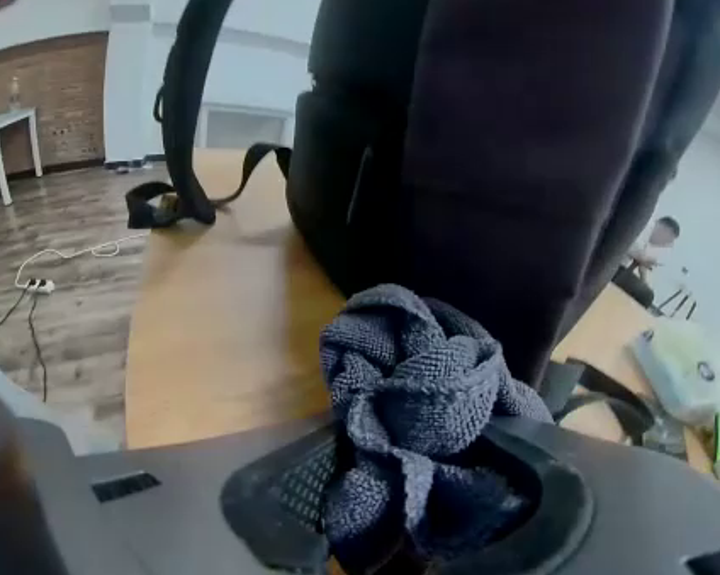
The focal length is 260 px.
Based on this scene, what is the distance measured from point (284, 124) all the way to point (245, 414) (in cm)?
355.8

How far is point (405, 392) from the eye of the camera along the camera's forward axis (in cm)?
7.6

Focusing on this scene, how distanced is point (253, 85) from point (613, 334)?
11.666ft

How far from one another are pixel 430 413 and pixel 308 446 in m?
0.040

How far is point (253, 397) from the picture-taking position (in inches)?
5.57

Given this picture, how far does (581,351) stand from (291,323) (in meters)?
0.309

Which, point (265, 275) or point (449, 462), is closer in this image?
point (449, 462)

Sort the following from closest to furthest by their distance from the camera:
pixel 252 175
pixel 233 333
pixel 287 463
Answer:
1. pixel 287 463
2. pixel 233 333
3. pixel 252 175

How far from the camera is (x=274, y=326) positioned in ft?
0.609

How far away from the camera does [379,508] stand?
64mm

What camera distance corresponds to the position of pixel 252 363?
0.522ft

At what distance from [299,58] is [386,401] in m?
3.602

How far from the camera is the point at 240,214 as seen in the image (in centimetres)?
30.9

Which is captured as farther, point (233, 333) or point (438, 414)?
point (233, 333)

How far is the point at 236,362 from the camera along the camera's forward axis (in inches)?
6.21

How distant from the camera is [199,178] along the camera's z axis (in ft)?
1.240

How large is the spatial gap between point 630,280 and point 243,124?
4191mm

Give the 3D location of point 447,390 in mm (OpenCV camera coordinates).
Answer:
(25, 31, 70)

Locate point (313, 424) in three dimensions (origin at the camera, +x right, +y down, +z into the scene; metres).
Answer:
(-0.018, 0.050, 0.089)

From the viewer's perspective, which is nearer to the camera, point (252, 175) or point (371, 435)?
point (371, 435)

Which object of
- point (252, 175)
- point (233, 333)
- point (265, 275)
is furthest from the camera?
point (252, 175)

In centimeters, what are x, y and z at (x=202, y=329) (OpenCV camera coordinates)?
(-10.9, 2.9, 17.0)

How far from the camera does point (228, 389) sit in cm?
14.2
